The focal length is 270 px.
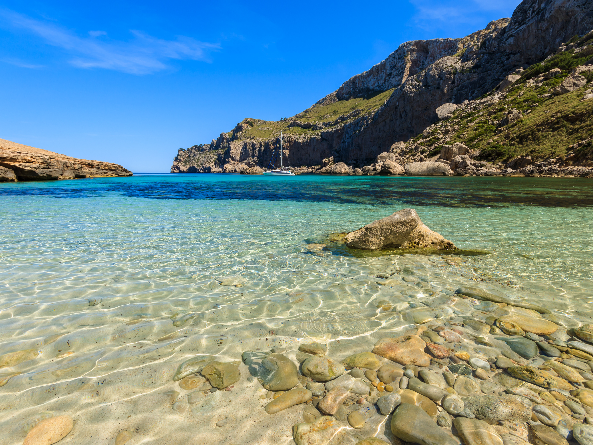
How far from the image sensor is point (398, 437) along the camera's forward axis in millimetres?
1868

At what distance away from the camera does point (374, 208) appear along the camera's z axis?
533 inches

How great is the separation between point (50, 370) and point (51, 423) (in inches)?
31.7

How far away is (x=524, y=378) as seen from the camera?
2.38 metres

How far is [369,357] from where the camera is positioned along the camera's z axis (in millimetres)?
2745

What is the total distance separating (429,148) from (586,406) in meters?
65.4

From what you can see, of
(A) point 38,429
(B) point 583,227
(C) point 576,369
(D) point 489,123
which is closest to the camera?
(A) point 38,429

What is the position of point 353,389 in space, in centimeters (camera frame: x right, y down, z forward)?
(49, 143, 235)

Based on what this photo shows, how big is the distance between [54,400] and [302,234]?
6304mm

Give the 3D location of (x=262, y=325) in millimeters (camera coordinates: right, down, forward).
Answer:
(-424, 1279, 3390)

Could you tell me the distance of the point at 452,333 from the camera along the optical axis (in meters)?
3.10

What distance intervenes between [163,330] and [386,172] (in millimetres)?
57181

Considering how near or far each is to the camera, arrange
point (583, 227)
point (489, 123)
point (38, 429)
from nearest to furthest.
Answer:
point (38, 429)
point (583, 227)
point (489, 123)

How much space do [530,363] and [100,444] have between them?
3.61 meters

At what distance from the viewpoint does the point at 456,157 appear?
1793 inches

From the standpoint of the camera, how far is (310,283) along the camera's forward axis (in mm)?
4623

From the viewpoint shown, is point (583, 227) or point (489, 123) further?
point (489, 123)

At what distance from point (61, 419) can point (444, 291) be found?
4.61 metres

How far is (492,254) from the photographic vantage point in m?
6.02

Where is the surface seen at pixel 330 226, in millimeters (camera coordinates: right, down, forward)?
(1136, 154, 9244)

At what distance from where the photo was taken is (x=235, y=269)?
530 centimetres

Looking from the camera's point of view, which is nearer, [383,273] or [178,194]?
[383,273]

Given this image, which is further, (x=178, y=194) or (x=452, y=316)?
(x=178, y=194)
